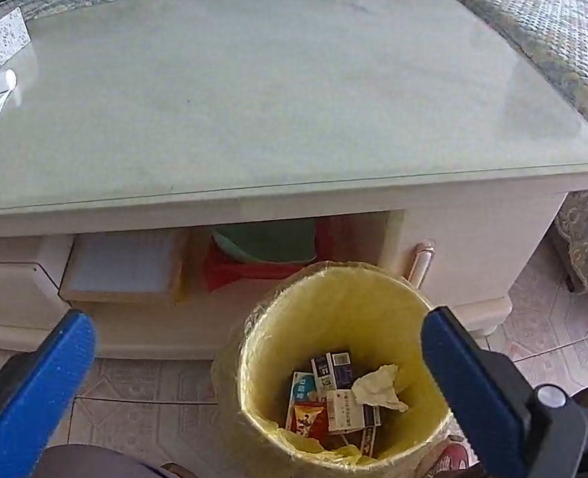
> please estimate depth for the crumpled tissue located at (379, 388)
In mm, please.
553 millimetres
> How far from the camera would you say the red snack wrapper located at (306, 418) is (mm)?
530 millimetres
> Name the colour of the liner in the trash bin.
Pale yellow
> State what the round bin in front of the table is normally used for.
Holding rubbish
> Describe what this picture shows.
A lined bin holding small boxes, a wrapper and a crumpled tissue stands on a tiled floor in front of a low table with a pale green top and items on its lower shelf, with blue gripper fingers at the sides.
